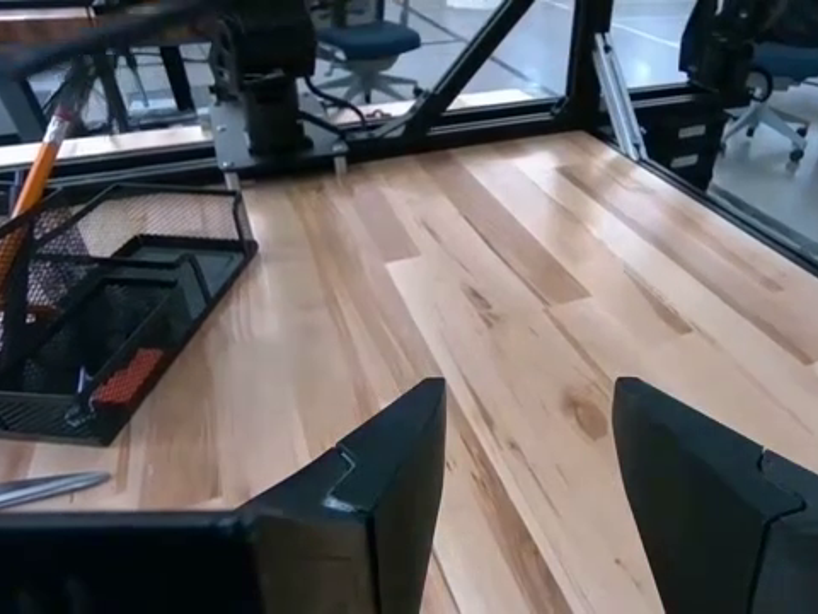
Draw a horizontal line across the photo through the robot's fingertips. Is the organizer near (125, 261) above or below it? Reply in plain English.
The organizer near (125, 261) appears above the robot's fingertips in the photo.
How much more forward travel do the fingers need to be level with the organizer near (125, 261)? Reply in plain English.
Along the gripper's pointing direction, the organizer near (125, 261) lies ahead of the fingertips by 0.246 m.
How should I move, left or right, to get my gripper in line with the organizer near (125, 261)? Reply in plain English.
From the hand's current position, the organizer near (125, 261) is to the left.
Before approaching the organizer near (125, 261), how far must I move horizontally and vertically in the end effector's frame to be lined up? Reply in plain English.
In the gripper frame, pointing the fingers straight at the organizer near (125, 261) calls for a shift of 0.247 m to the left and 0.035 m down.
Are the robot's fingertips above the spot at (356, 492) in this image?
Yes.
